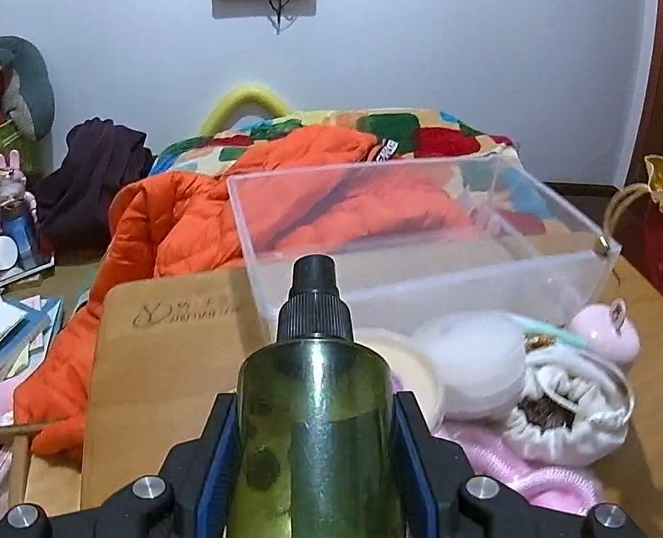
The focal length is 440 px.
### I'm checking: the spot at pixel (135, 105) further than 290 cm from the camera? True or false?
false

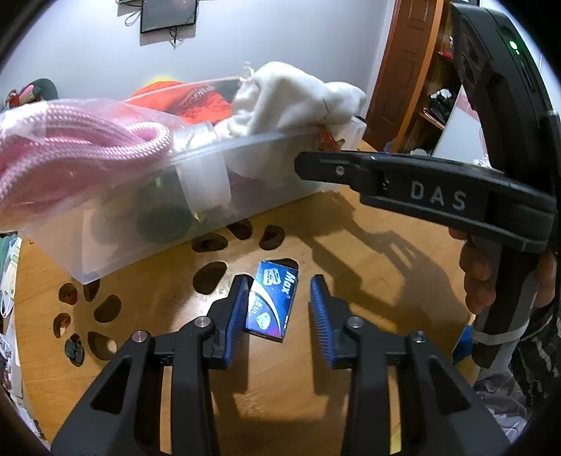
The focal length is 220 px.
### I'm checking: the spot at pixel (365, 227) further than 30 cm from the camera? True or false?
false

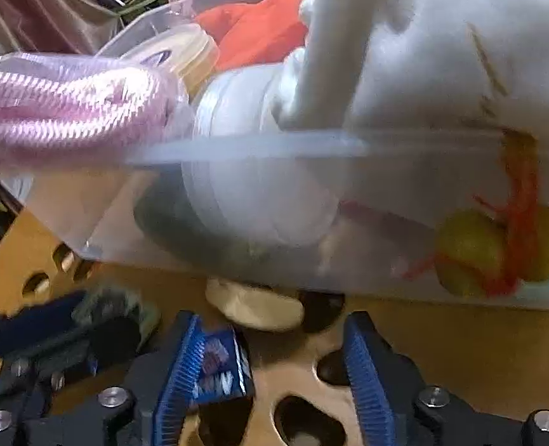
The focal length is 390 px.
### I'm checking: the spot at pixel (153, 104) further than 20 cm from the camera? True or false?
false

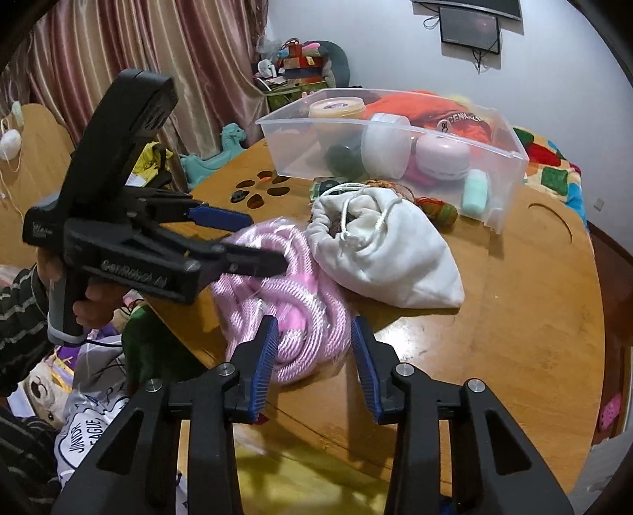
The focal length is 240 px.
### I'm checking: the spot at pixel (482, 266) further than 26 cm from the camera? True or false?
false

